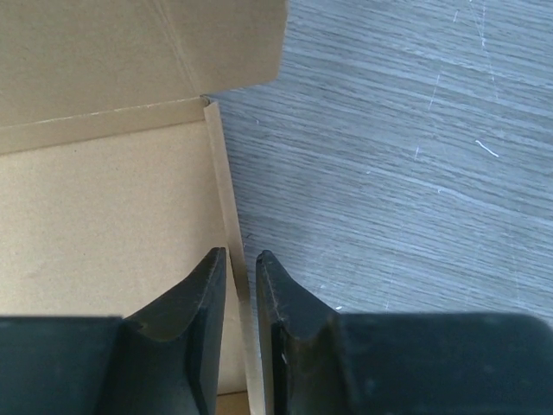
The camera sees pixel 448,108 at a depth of 18 centimetres.
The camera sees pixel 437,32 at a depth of 17 centimetres.
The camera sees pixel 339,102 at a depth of 17 centimetres.
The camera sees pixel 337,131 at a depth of 17 centimetres.
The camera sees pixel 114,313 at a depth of 17 centimetres.
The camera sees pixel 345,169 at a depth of 17 centimetres.
